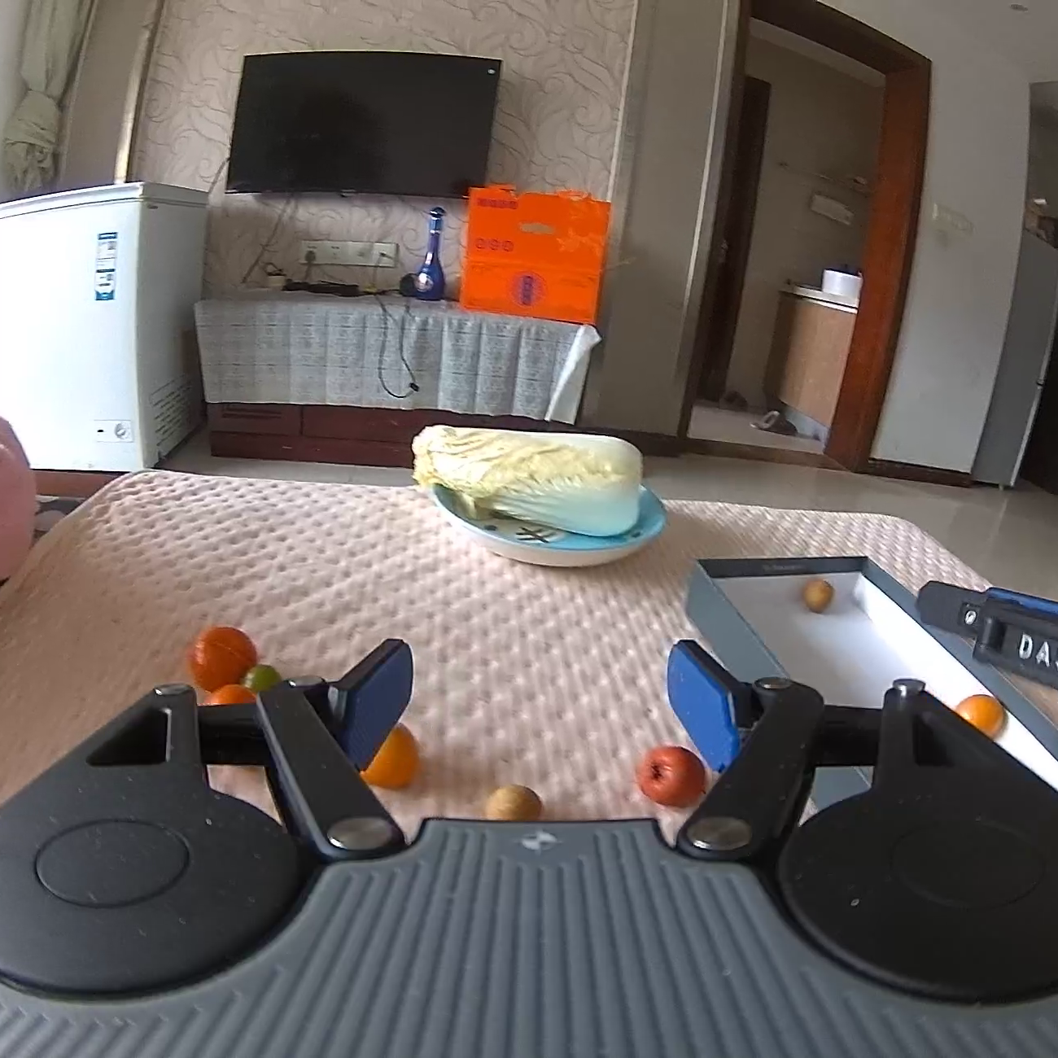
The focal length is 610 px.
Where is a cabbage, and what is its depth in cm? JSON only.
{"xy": [576, 483], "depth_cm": 49.6}
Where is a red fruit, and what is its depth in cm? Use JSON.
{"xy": [671, 773], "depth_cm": 26.3}
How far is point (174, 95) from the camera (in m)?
1.58
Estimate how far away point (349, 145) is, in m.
1.75
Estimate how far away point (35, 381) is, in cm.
134.2
